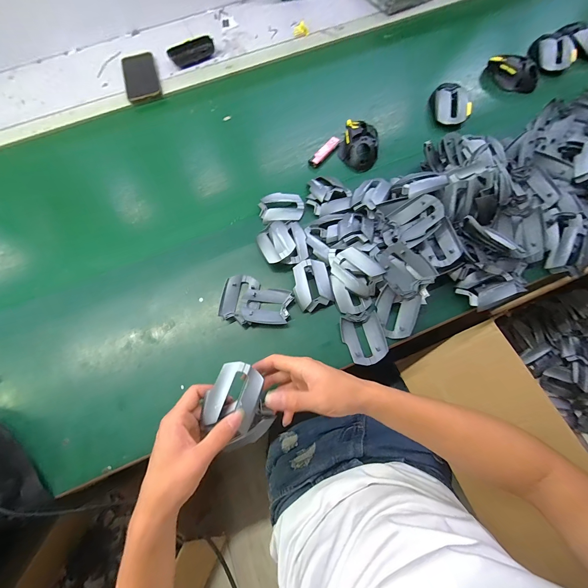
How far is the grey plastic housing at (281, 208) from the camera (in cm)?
49.5
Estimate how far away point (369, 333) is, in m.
0.416
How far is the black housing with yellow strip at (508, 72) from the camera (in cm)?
61.1
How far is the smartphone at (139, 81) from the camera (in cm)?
64.7
